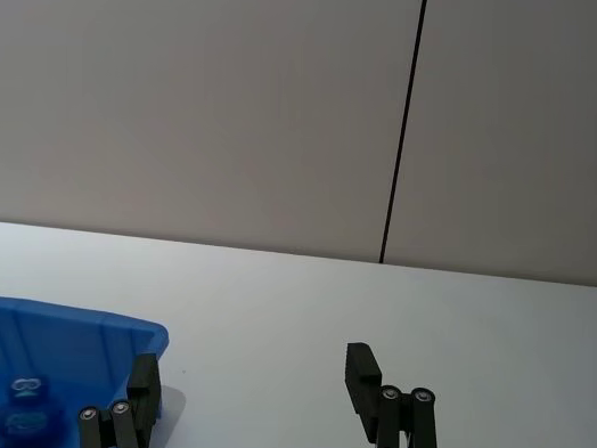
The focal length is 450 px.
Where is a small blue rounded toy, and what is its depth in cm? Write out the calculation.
Location: (32, 416)
Edges: (27, 377), (27, 441)
Apparent size = 441 - 377 = 64 px
True size ~ 4.4 cm
Distance from the camera = focal length * true size / apparent size = 450 * 4.4 / 64 = 30.9 cm
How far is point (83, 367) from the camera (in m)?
0.35
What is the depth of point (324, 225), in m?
0.53
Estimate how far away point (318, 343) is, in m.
0.41
